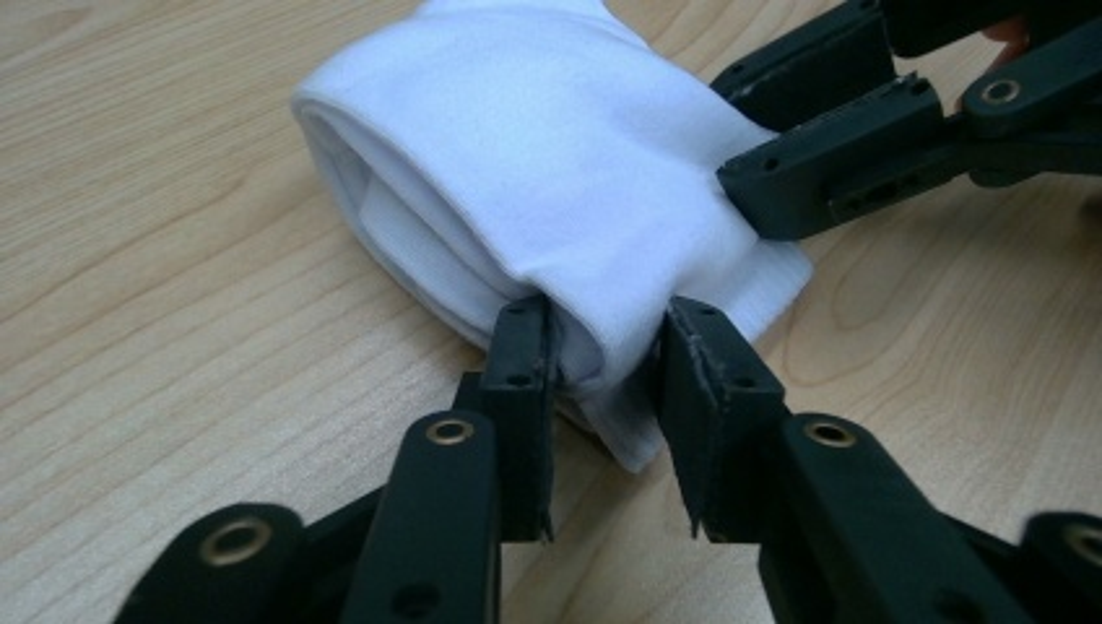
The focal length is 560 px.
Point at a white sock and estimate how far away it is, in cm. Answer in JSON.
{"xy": [547, 167], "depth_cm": 9.0}
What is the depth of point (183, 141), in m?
0.14
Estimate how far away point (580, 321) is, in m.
0.08
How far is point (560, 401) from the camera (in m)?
0.10
